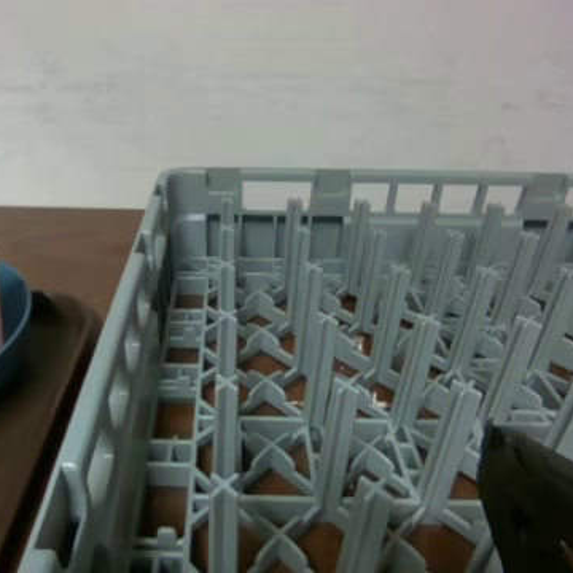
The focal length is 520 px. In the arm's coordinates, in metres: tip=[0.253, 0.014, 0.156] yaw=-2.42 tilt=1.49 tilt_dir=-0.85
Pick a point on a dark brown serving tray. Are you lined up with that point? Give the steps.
Dark brown serving tray: at (18, 428)
Going straight down, the gripper lands: below the image
Gap right in the image ≈ -0.124 m
Gap up in the image ≈ 0.164 m
Image right, in the arm's axes = (cos(yaw), sin(yaw)) = (cos(-2.42), sin(-2.42)) = (-0.751, -0.661)
Image up, in the arm's axes = (-sin(yaw), cos(yaw)) = (0.661, -0.751)
Move = gap right × image right + gap up × image up = -0.124 × (-0.751, -0.661) + 0.164 × (0.661, -0.751) = (0.202, -0.041) m
Target = tip + move = (0.253, 0.014) + (0.202, -0.041) = (0.455, -0.027) m
Length of the move = √(0.202² + (-0.041)²) = 0.206 m
Lined up (within 0.02 m)? 0.206 ≥ 0.02, so no
